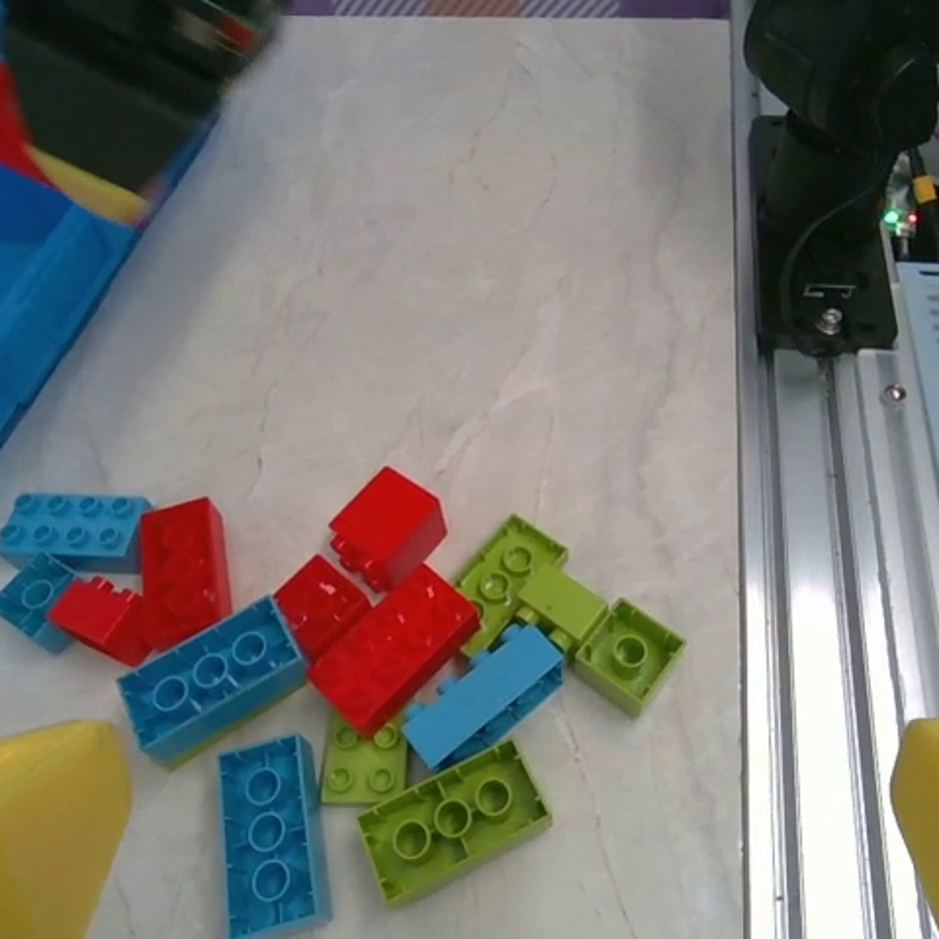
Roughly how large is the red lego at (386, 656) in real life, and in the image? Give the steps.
Physical size: about 6.2 cm
Edge pixels: (335, 707), (453, 590)
Apparent size = sqrt((453 - 335)^2 + (707 - 590)^2) = 166 px
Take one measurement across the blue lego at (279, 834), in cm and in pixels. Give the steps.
Physical size: about 3.4 cm
Edge pixels: (224, 840), (321, 831)
Apparent size = sqrt((321 - 224)^2 + (840 - 831)^2) = 97 px
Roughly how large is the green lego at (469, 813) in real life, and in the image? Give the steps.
Physical size: about 6.4 cm
Edge pixels: (372, 864), (533, 781)
Apparent size = sqrt((533 - 372)^2 + (864 - 781)^2) = 181 px
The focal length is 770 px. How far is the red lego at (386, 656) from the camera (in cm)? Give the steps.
Depth = focal length * physical size / apparent size = 770 * 6.2 / 166 = 28.8 cm
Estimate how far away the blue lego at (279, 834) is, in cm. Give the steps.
Depth = focal length * physical size / apparent size = 770 * 3.4 / 97 = 27.0 cm
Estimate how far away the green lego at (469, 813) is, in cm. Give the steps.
Depth = focal length * physical size / apparent size = 770 * 6.4 / 181 = 27.2 cm
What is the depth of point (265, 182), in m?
0.516
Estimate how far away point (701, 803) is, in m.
0.287
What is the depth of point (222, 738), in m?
0.308
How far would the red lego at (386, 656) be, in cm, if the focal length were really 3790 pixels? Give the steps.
Depth = focal length * physical size / apparent size = 3790 * 6.2 / 166 = 141.6 cm
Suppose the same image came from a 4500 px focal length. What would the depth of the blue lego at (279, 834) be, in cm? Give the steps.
Depth = focal length * physical size / apparent size = 4500 * 3.4 / 97 = 157.7 cm
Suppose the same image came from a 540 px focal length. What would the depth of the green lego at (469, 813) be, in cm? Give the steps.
Depth = focal length * physical size / apparent size = 540 * 6.4 / 181 = 19.1 cm
